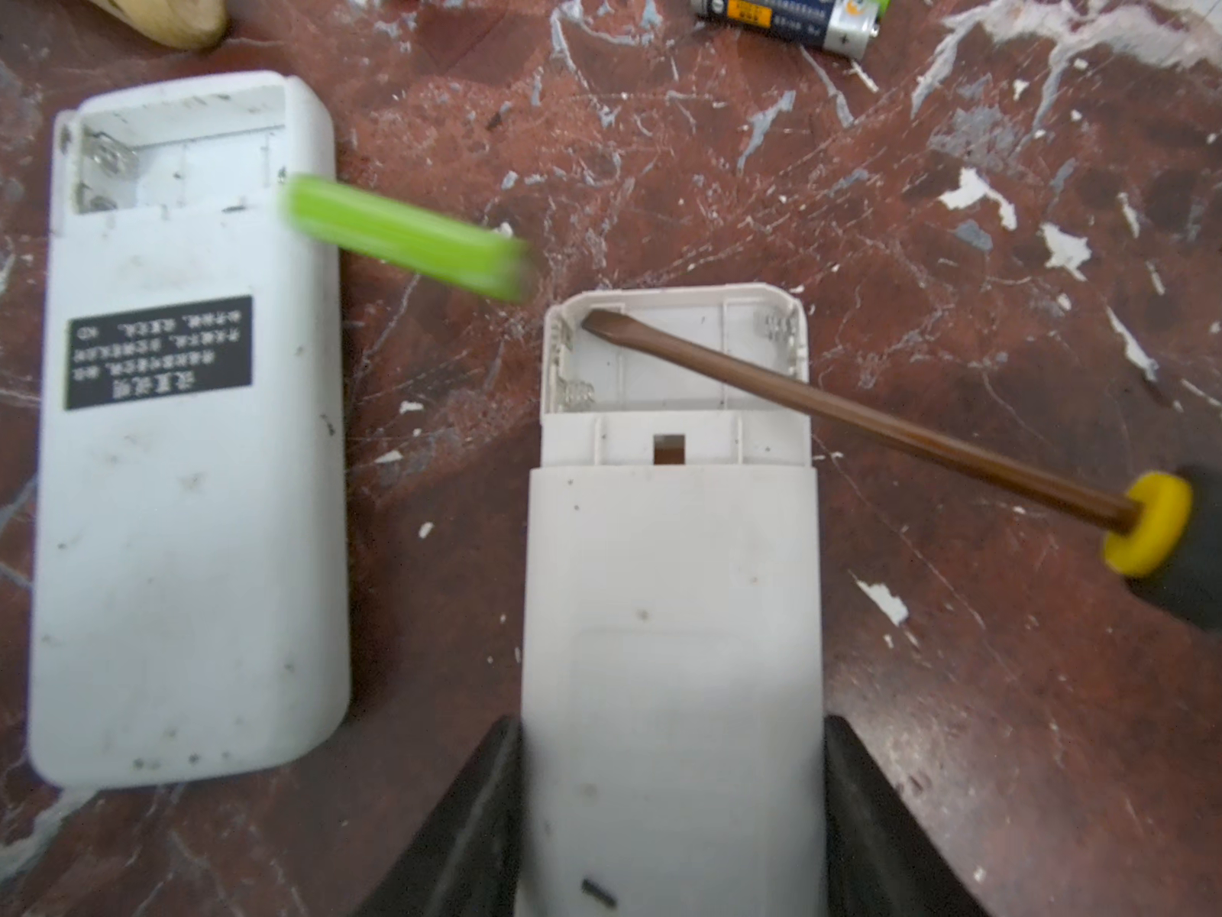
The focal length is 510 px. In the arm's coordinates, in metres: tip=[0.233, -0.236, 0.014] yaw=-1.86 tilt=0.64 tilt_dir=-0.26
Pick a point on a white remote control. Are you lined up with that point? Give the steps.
White remote control: pixel (673, 571)
Going straight down, the gripper lands at: (672, 754)
Error right in the image ≈ 0.000 m
Error up in the image ≈ 0.031 m
Image right, in the arm's axes = (cos(yaw), sin(yaw)) = (cos(-1.86), sin(-1.86)) = (-0.285, -0.958)
Image up, in the arm's axes = (-sin(yaw), cos(yaw)) = (0.958, -0.285)
Move = error right × image right + error up × image up = 0.000 × (-0.285, -0.958) + 0.031 × (0.958, -0.285) = (0.030, -0.009) m
Target = tip + move = (0.233, -0.236) + (0.030, -0.009) = (0.263, -0.245) m
Distance to move = √(0.030² + (-0.009)²) = 0.031 m
Lined up (within 0.02 m)? 0.031 ≥ 0.02, so no
